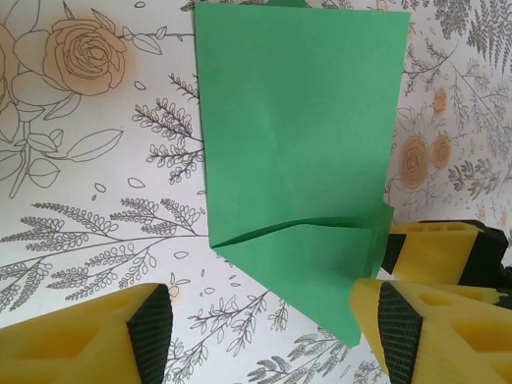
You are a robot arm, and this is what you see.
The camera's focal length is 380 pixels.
> to reach the creased bright green paper sheet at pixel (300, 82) do the jaws go right? (Y/N)
Y.
> find the forward offset of the creased bright green paper sheet from the fingertips along the gripper's axis
Answer in cm. Roughly is fine. Answer in a sentence.
It's 10 cm.
